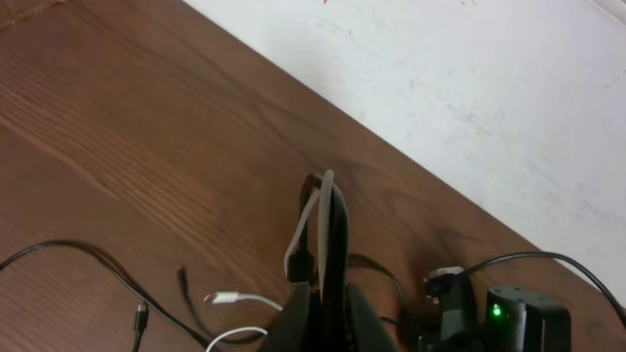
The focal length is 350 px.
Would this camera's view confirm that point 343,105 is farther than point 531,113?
Yes

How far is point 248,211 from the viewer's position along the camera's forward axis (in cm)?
51.0

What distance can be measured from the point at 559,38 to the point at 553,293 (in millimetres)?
460

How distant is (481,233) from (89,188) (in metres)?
0.624

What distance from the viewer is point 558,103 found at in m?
0.449

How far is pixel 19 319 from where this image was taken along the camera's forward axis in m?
0.379

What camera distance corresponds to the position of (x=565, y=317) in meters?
0.297

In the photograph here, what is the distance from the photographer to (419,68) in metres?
0.516

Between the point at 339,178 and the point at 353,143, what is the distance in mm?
82

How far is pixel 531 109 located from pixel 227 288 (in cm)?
47.8

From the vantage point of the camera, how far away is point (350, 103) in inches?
24.91

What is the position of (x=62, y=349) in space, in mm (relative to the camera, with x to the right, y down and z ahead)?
(-265, 184, 378)

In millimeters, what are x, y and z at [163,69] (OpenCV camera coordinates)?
(-239, -171, 574)

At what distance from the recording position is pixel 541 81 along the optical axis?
44.0 cm

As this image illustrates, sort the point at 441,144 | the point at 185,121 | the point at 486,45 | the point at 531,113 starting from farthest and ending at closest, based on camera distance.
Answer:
the point at 441,144 > the point at 185,121 > the point at 531,113 > the point at 486,45

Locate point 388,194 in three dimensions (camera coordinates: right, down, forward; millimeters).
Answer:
(130, 33, 599)

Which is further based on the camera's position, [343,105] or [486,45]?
[343,105]

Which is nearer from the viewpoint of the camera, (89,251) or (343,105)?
(89,251)

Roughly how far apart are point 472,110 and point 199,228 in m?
0.431

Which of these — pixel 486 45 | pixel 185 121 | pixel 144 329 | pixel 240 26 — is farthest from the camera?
pixel 240 26

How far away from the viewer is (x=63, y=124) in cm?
48.5

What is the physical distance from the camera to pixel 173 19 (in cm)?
62.6

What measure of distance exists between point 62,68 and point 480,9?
1.901ft
